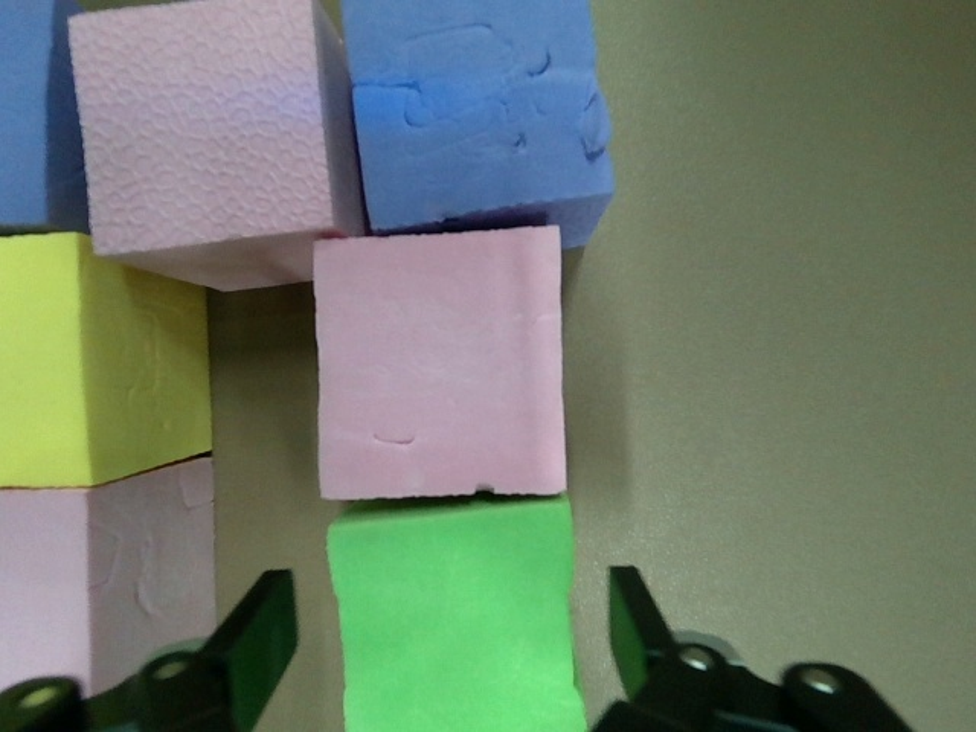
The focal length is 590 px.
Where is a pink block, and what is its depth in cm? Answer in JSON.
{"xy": [441, 363], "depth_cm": 14.1}
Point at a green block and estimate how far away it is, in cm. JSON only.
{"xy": [453, 612], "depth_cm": 13.9}
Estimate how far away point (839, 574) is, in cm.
19.5
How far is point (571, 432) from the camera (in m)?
0.199
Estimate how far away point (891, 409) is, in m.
0.195
